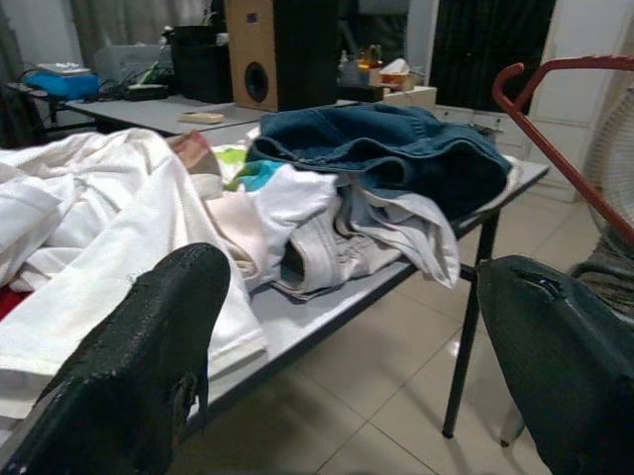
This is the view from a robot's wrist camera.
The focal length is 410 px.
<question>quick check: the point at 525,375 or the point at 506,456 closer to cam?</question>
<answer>the point at 525,375</answer>
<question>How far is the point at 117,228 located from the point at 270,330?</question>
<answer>0.142 m</answer>
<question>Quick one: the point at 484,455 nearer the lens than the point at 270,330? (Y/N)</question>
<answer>N</answer>
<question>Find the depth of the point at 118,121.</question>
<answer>1.102 m</answer>
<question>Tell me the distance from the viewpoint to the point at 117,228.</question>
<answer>0.312 m</answer>
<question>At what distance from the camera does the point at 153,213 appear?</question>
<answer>0.328 m</answer>
